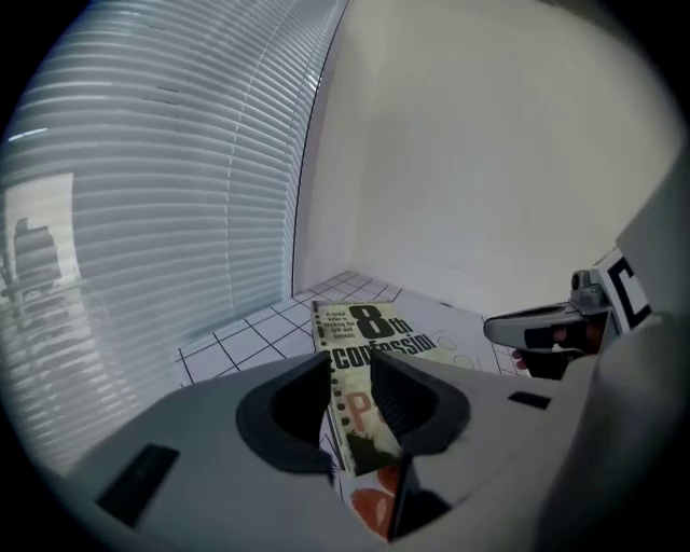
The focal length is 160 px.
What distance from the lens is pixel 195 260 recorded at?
0.229 metres

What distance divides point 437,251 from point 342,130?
1.560ft

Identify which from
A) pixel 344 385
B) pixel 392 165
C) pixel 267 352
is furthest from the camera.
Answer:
pixel 392 165

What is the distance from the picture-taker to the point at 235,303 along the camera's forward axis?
317 millimetres

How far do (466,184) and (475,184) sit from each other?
1.22 inches

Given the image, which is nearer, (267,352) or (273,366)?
(273,366)

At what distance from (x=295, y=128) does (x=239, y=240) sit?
299 mm

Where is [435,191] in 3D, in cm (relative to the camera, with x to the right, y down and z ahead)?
(28.4, -26.7, 45.1)

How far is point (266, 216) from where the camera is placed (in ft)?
1.103

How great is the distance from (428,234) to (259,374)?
0.560 metres

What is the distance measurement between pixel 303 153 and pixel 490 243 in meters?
0.580

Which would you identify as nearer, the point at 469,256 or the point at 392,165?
the point at 469,256

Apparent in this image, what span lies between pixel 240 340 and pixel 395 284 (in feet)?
1.654

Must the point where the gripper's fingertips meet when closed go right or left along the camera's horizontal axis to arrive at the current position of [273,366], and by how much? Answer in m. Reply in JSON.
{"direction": "left", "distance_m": 0.045}

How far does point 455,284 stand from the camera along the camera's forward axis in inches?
18.83

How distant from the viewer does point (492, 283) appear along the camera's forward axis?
0.417 m

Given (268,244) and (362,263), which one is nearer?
(268,244)

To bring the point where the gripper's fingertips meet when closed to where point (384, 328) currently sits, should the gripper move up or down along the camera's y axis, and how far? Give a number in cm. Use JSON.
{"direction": "down", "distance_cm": 3.1}

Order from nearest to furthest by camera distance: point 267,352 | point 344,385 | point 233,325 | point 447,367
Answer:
1. point 447,367
2. point 344,385
3. point 267,352
4. point 233,325

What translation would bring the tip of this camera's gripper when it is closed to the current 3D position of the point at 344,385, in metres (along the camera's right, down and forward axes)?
(-0.010, 0.065, 0.043)

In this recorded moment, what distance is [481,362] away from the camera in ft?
0.850

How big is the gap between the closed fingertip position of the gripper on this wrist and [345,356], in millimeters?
92

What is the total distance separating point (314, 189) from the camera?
0.377 m

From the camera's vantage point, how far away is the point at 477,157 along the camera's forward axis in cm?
35.8

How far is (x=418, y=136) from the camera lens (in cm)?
42.3

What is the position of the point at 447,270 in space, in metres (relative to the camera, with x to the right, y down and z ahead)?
(0.334, -0.015, 0.483)

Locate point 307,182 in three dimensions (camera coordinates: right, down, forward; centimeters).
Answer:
(-9.2, -22.0, 35.4)
